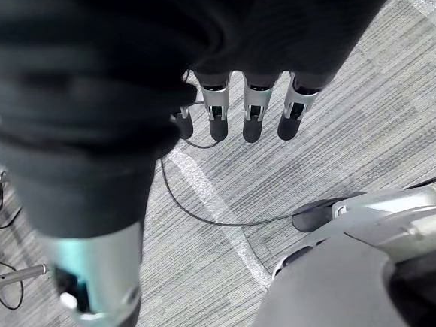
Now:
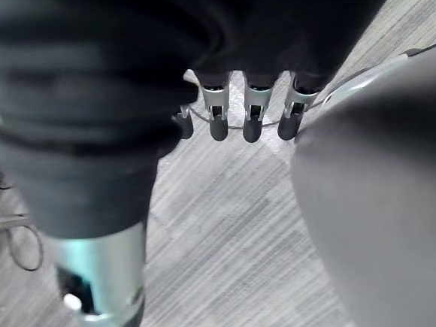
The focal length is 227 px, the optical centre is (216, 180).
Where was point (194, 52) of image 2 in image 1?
on the gripper
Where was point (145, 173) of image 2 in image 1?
on the gripper
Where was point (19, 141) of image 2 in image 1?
on the gripper
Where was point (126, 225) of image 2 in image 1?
on the gripper
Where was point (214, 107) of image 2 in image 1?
on the gripper
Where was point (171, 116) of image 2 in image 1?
on the gripper
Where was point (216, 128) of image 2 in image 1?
on the gripper
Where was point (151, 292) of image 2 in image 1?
out of view
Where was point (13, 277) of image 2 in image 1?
out of view
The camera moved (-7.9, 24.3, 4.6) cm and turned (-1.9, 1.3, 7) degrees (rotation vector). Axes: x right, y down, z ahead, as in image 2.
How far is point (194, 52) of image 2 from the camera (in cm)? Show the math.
Same point in image 1: it moves with the camera, so can't triangulate
Depth ~ 5.5 cm
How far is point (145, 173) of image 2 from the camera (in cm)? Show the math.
Same point in image 1: it moves with the camera, so can't triangulate
Depth ~ 6.1 cm
